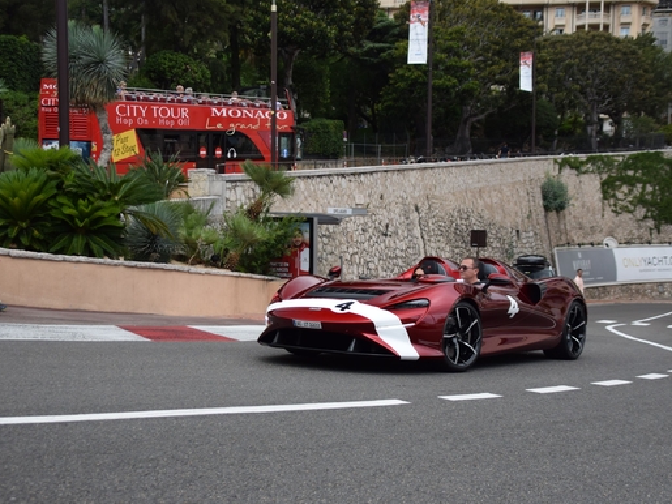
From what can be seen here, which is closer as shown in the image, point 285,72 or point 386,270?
point 386,270

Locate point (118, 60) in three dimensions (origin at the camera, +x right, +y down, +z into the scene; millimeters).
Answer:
(-5791, -5080, 24520)

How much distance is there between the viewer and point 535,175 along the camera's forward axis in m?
54.4

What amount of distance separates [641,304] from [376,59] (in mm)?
26041

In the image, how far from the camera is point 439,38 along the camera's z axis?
61.3 metres

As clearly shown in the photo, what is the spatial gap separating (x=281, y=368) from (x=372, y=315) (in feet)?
3.16

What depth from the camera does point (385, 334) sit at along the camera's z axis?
832 cm

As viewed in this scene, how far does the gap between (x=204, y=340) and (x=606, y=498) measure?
6.37 metres

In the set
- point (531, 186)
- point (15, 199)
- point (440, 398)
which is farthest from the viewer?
point (531, 186)

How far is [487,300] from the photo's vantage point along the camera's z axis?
31.4 ft

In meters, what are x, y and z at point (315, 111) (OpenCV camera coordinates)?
(-1.42, -9.52, 62.49)

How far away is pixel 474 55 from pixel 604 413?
198 ft

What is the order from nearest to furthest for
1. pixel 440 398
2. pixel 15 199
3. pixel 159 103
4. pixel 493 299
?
pixel 440 398 → pixel 493 299 → pixel 15 199 → pixel 159 103

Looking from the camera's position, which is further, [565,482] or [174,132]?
[174,132]

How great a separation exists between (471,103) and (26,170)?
52.6m

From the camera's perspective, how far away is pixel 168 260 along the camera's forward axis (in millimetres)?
16868

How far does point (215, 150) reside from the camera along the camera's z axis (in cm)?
3326

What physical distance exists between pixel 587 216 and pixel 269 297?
42899mm

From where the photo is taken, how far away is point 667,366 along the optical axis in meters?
11.9

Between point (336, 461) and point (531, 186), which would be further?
point (531, 186)

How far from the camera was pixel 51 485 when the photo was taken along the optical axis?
4.29m

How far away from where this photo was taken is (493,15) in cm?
6609

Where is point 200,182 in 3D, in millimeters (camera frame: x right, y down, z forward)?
(-3600, -1851, 24424)
